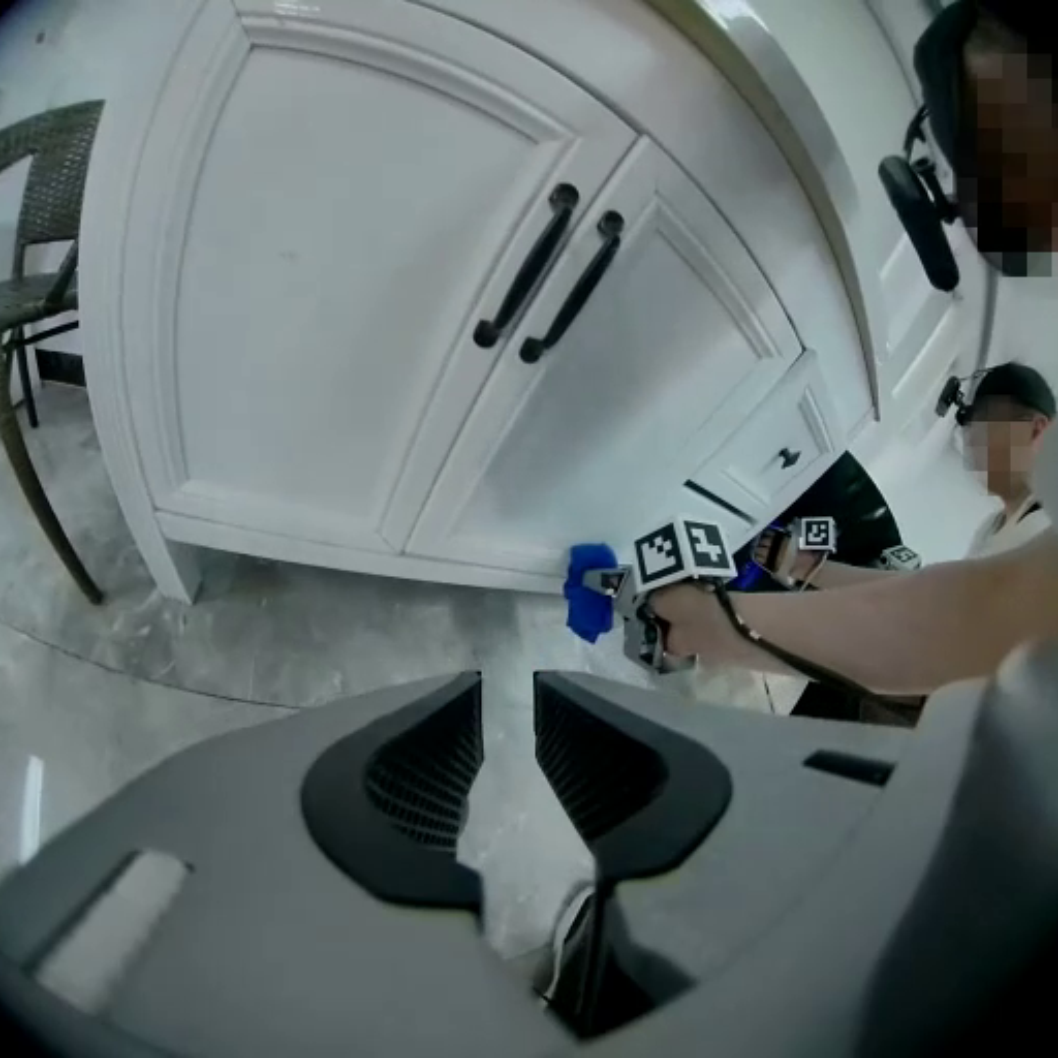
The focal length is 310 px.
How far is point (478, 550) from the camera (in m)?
0.41
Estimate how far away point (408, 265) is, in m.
0.16
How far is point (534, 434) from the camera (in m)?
0.29
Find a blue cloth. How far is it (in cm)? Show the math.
Pixel: (589, 618)
Edge pixels: (586, 639), (593, 544)
Size in the image = sqrt((593 - 586)^2 + (639 - 544)^2) = 95 px
Real size: about 13.9 cm
Distance = focal length * real size / size in the image = 310 * 13.9 / 95 = 45.4 cm
